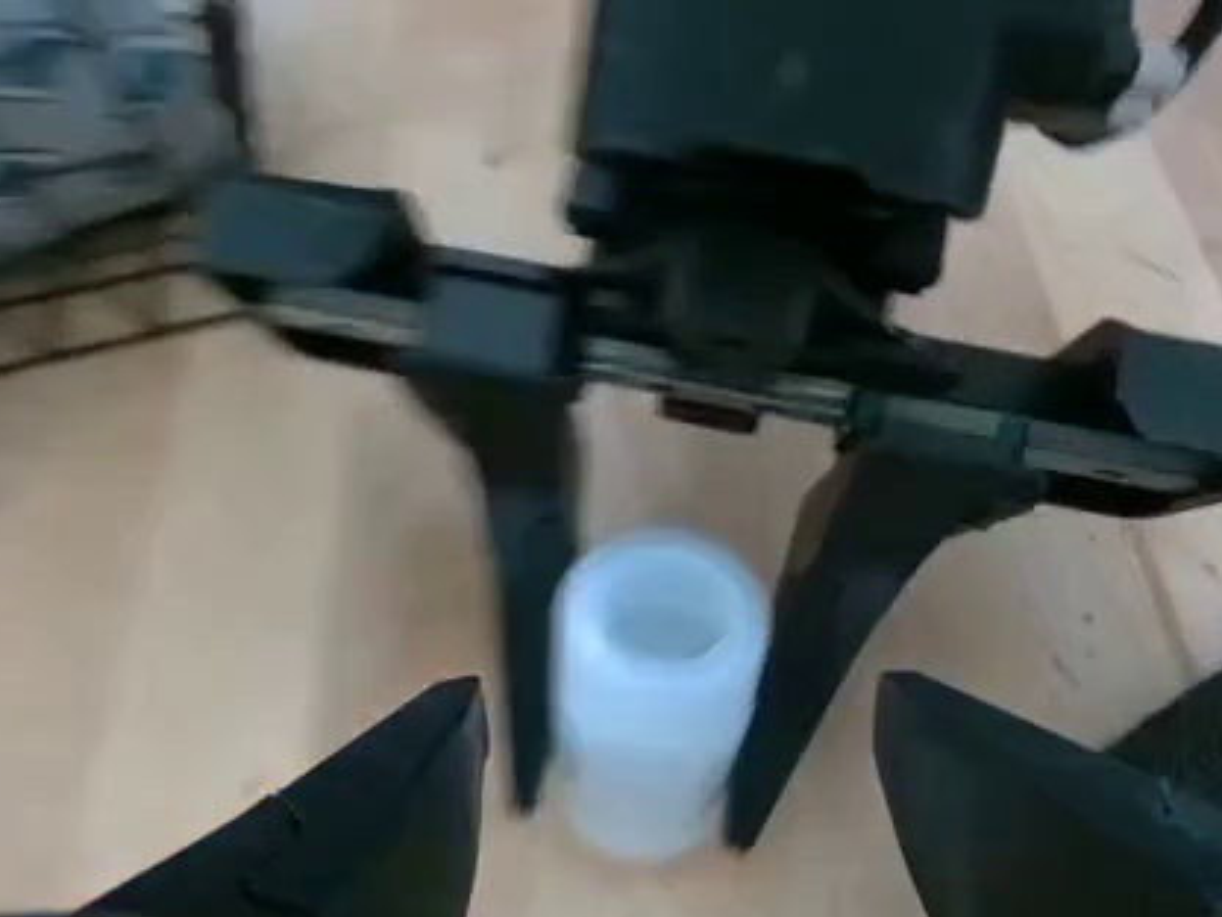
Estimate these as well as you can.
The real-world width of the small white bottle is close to 3.1 centimeters.
